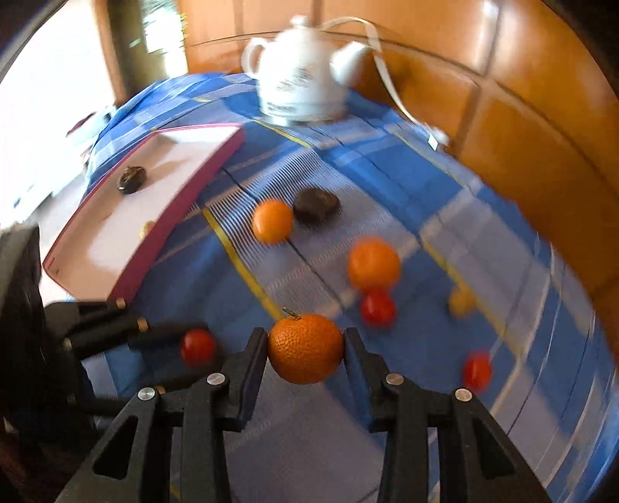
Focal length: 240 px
### how far is it the table at (386,186) to the surface at (436,288)
Answer in mm. A rough figure will do.
131mm

### Along the viewing direction, how far away is the table at (386,186) in mm? A rough figure will do.
253mm

### Any idea how far the surface at (121,323) is from the surface at (325,373) in mm? A rough figure will do.
134mm

### how much deeper in the frame is the surface at (121,323) than the surface at (325,373)
Answer in mm. A rough figure will do.
20mm

### How far is the surface at (198,248) from where the picture was taken in mm? A rough figure will do.
202mm

### If you measured straight from the surface at (498,304) to the surface at (168,222) with a ruler, what would you get in mm? A rough figure will do.
340mm

### Tell me the distance between the surface at (198,248) and the surface at (323,221). Answer in mm. A rough figure will do.
116mm

